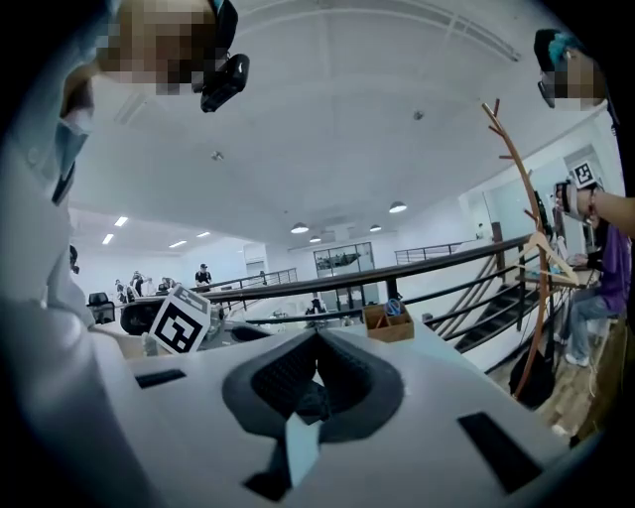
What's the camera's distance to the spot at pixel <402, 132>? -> 99.5 in.
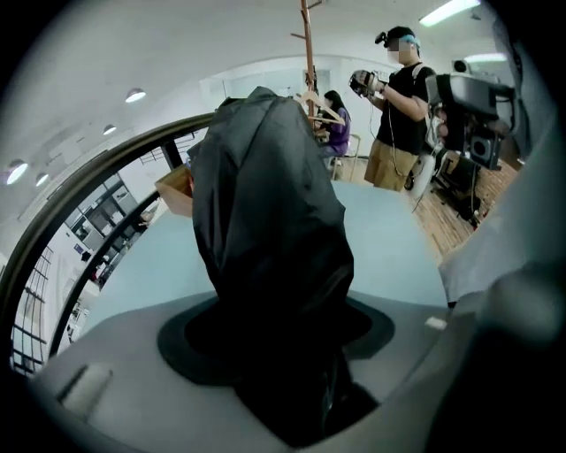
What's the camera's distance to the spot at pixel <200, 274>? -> 9.4 in.
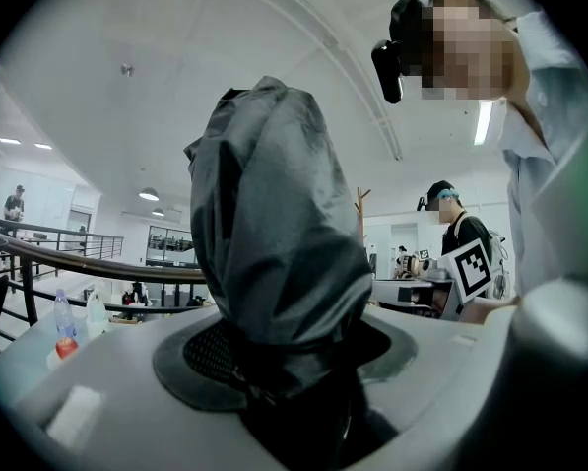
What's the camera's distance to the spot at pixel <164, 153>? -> 111.3 in.
